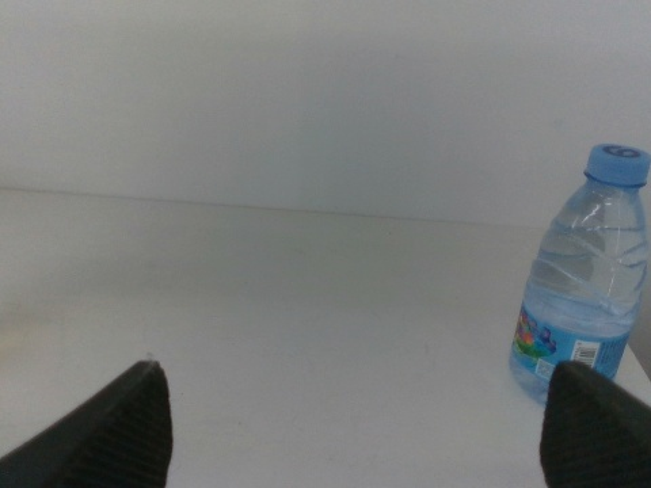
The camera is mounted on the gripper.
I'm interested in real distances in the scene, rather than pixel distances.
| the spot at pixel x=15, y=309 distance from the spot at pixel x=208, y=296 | 142 millimeters. |
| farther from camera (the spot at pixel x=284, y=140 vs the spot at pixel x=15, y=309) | The spot at pixel x=284, y=140. |
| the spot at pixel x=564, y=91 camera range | 583 millimeters. |
